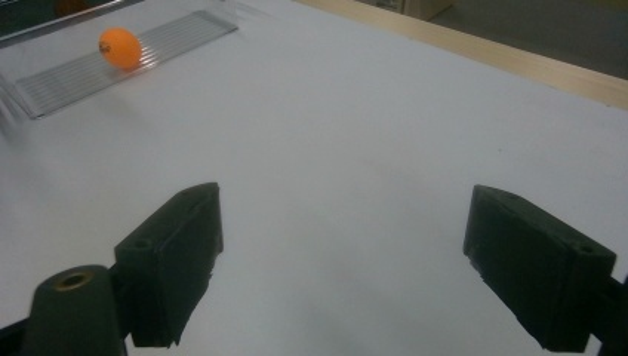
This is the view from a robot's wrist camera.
the surface at (462,232) range from camera: 0.21 m.
the surface at (600,186) observed depth: 0.23 m.
the surface at (218,18) depth value: 0.40 m.
